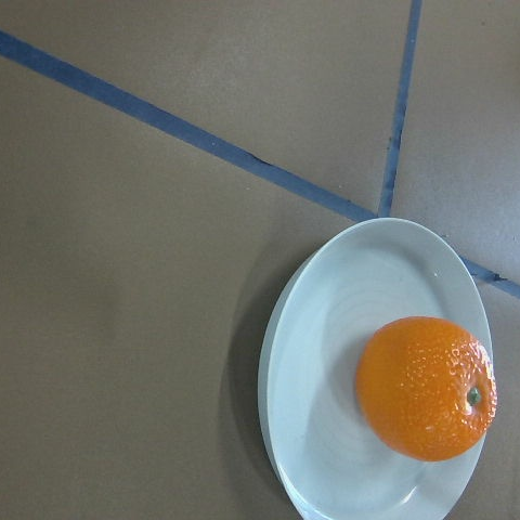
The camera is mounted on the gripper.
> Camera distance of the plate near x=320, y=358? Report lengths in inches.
Somewhere near 11.1 in.
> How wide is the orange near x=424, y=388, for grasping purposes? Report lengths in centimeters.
Somewhere near 7.2 cm.
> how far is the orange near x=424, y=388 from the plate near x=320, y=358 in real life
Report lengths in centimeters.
It's about 5.5 cm.
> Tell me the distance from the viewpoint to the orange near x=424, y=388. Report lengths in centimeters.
Roughly 26.0 cm.
